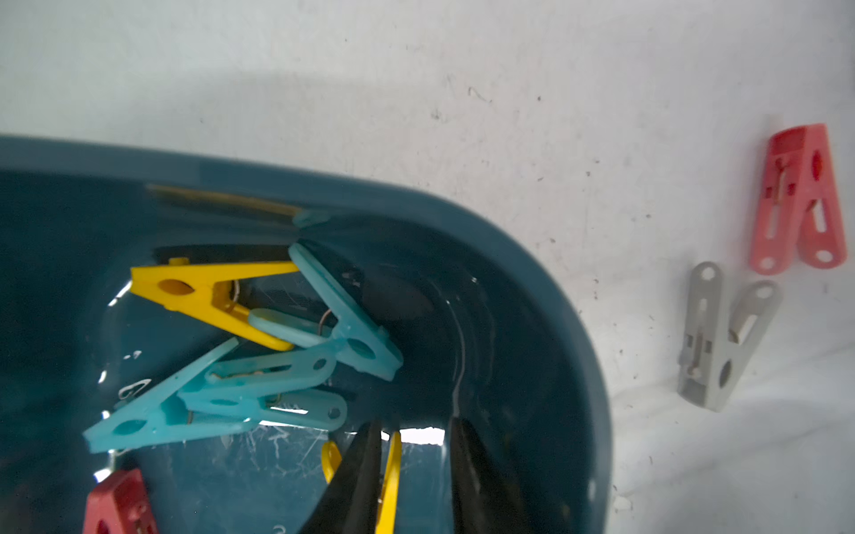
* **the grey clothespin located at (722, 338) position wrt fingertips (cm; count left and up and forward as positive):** -12.2, 1.0, 3.4
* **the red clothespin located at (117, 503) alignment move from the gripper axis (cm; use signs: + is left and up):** 11.0, -3.2
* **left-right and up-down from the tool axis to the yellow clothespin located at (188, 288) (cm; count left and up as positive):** 8.1, 3.5
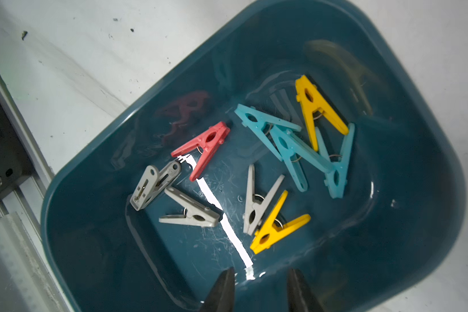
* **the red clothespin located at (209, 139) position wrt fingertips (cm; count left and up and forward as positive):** 4.8, 3.5, 10.0
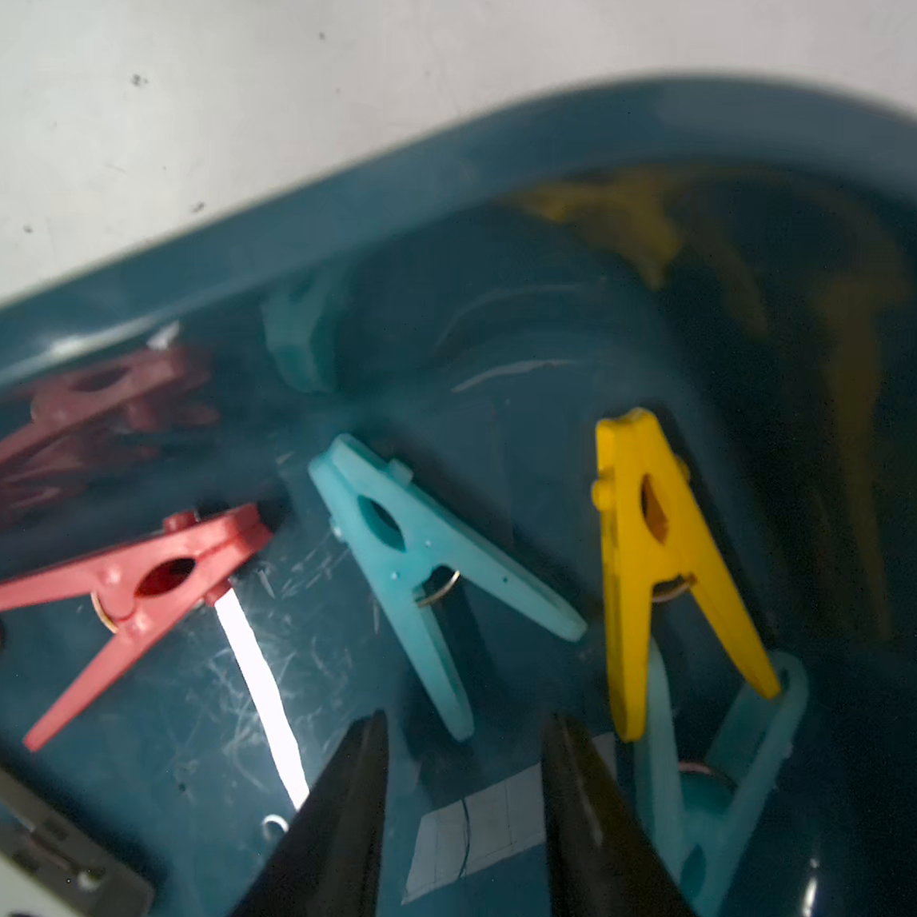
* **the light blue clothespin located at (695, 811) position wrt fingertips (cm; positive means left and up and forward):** -4.3, -1.8, 0.0
